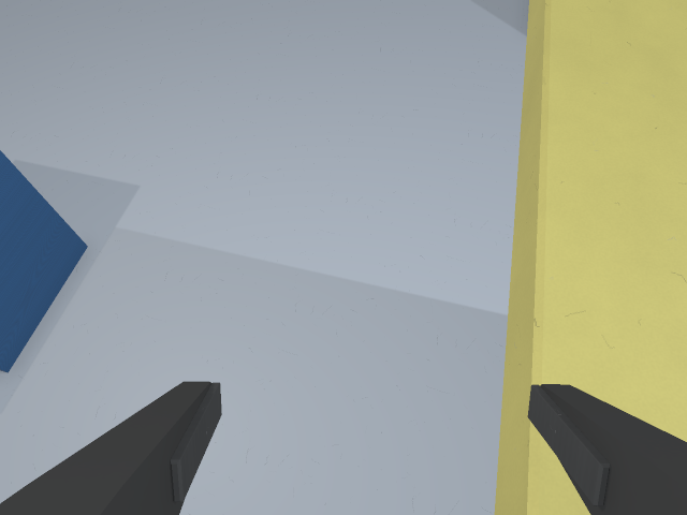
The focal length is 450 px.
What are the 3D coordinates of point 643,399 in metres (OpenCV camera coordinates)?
(0.080, 0.038, 0.121)

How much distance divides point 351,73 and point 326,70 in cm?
9.2

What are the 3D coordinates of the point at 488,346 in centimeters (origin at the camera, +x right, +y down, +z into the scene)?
(35.8, 21.8, 111.2)

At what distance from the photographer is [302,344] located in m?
1.107

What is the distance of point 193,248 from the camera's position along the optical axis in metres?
1.247

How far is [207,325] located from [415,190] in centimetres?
71.6

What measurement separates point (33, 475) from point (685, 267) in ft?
3.985

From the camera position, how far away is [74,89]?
158.0cm

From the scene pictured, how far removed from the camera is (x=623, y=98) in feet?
0.594

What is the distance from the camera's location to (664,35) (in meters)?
0.202

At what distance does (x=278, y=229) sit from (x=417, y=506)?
77.3cm

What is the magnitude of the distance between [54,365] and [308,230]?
726 mm

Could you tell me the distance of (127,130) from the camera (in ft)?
4.852

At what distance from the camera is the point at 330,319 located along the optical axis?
45.00 inches

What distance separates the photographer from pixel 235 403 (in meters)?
1.033

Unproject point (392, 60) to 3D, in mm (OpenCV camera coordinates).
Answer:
(181, -734, 1672)

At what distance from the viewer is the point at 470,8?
1.846m
